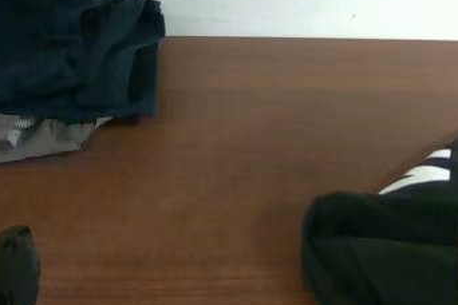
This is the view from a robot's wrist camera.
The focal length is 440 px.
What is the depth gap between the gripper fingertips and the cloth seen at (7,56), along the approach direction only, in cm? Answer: 30.8
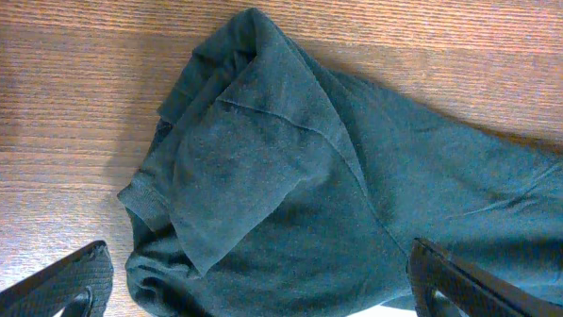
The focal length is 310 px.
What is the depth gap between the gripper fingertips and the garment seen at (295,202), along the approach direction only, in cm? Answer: 11.2
